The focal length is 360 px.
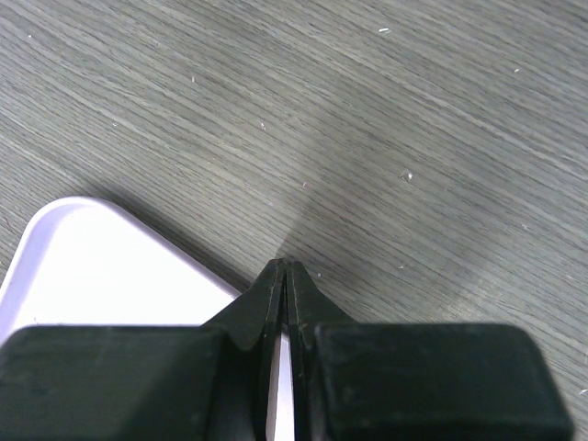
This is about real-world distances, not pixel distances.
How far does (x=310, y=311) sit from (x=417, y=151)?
3.09 inches

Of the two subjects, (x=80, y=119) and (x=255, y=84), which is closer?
(x=255, y=84)

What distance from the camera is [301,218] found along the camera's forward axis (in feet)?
0.484

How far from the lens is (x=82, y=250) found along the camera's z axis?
6.71 inches

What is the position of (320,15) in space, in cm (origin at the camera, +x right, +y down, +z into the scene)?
(1.2, -7.9, 13.5)

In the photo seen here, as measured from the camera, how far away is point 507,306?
0.135m

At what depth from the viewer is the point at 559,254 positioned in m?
0.128

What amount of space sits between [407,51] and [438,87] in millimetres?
17

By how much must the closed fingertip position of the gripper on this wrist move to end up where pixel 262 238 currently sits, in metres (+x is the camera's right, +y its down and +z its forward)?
(-0.009, -0.012, 0.003)

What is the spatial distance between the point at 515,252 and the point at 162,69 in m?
0.158

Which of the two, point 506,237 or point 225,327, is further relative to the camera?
point 506,237

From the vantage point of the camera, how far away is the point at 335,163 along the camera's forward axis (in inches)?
5.57

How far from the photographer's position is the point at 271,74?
0.466 feet

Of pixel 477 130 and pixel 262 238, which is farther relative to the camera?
pixel 262 238

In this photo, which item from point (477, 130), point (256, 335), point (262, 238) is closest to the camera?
point (256, 335)

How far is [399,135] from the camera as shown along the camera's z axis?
135 mm

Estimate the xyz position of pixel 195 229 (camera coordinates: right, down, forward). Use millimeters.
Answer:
(-41, 2, 159)

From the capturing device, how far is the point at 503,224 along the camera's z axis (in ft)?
0.430

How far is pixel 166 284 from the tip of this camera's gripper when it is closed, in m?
0.056

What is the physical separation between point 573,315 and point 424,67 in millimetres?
105

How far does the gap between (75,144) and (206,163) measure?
0.218 ft

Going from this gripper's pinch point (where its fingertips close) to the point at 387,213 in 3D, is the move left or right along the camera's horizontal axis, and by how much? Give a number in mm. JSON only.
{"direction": "right", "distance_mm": 40}

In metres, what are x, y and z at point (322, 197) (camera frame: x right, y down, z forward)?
(0.013, -0.011, 0.145)

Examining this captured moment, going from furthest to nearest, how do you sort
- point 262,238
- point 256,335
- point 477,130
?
point 262,238, point 477,130, point 256,335

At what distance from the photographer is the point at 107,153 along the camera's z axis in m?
0.163

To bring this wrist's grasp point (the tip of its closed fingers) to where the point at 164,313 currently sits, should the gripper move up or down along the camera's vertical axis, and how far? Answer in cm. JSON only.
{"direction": "down", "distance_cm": 2.3}
